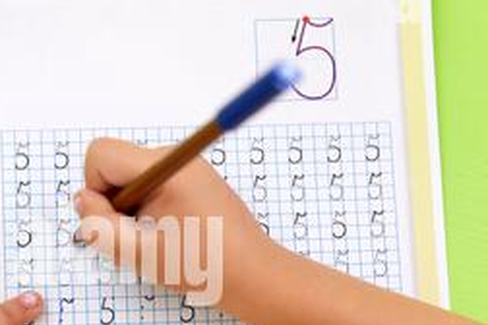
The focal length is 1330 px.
Question: how wide would u say the blue pencil @ (208, 136) is
I need it in cm.
Answer: 0.6 centimetres

Question: I'd like the distance from the camera to the blue pencil @ (208, 136). I need it in cm.
Answer: 49.1 centimetres

